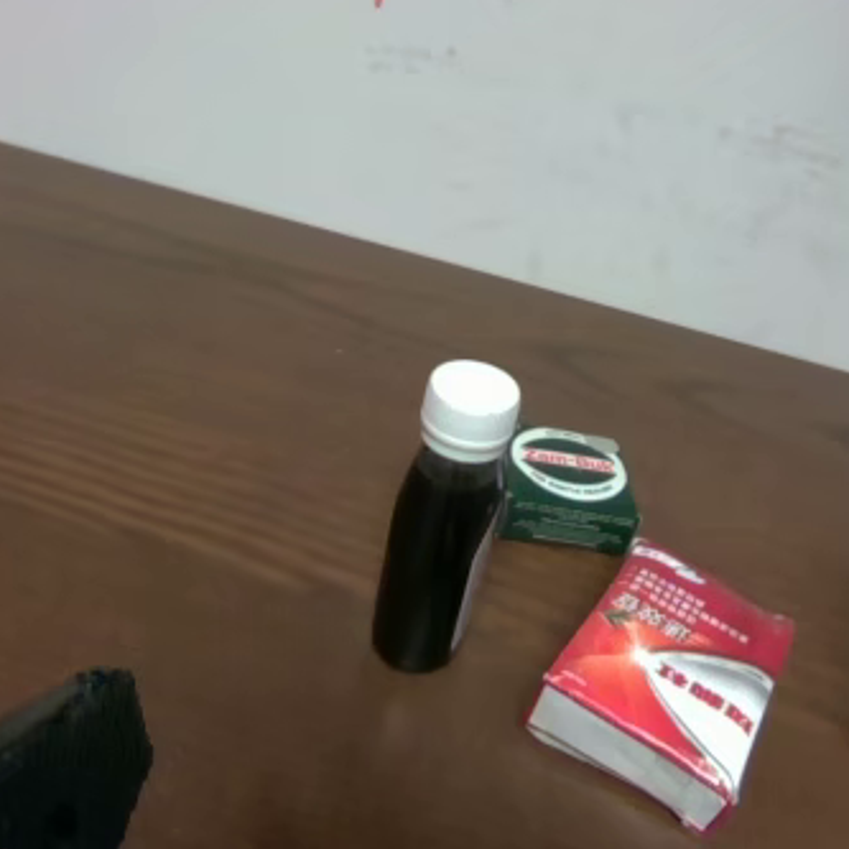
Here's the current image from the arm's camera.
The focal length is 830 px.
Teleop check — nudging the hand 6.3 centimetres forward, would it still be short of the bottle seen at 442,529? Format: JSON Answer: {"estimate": true}
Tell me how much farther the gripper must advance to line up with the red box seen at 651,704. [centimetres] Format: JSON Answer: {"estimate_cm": 12.9}
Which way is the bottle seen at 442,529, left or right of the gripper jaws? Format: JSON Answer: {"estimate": "left"}
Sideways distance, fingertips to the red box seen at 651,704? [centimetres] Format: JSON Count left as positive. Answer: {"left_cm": -4.3}
